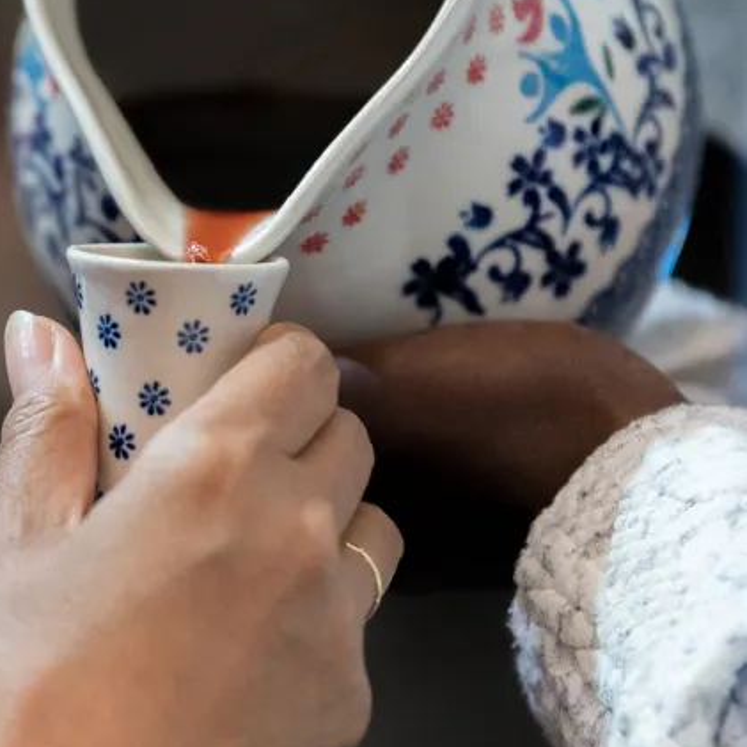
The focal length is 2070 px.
Question: What's the range from the camera to the gold ring at pixel (373, 572)?
Answer: roughly 49.2cm

Question: Q: distance between the small white cup at pixel (162, 336) and the gold ring at pixel (373, 572)?
Answer: roughly 8.0cm

Question: Tell me the distance between the ceramic pitcher at pixel (458, 117) and the surface at (739, 577).
Answer: roughly 13.0cm

Question: Estimate the real-world distance between the surface at (442, 272) and the surface at (625, 540).
Answer: roughly 8.2cm

Question: what is distance of the small white cup to the camera
Answer: roughly 46.3cm

Question: What's nearer the camera in this picture, the surface at (442, 272) or the surface at (181, 733)?
Answer: the surface at (181, 733)

